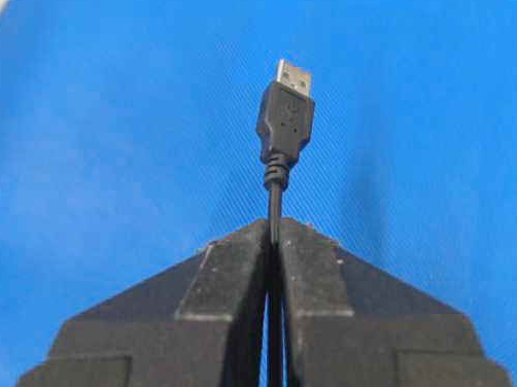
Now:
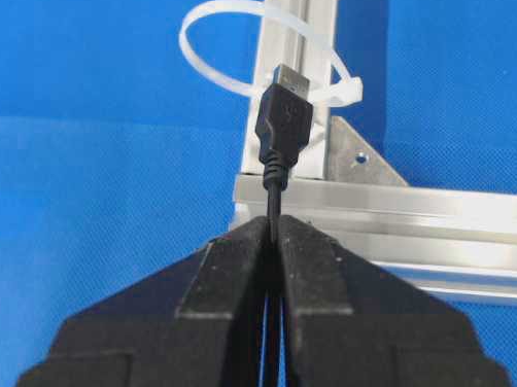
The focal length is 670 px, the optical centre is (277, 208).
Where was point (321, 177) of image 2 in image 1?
out of view
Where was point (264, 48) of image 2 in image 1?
out of view
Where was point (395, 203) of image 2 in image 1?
out of view
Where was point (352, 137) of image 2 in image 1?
out of view
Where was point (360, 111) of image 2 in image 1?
out of view
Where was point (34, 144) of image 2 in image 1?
out of view
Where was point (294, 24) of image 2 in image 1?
out of view
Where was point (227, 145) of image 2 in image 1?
out of view
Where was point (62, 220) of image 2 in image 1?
out of view
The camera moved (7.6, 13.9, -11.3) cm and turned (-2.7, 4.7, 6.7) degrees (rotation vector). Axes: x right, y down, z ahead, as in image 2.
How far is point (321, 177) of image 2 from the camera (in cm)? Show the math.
Match in image 1: out of view, so can't triangulate
Depth by eye ≈ 22.3 cm
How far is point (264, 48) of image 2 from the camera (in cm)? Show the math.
Match in image 1: out of view, so can't triangulate
Depth by eye ≈ 25.1 cm
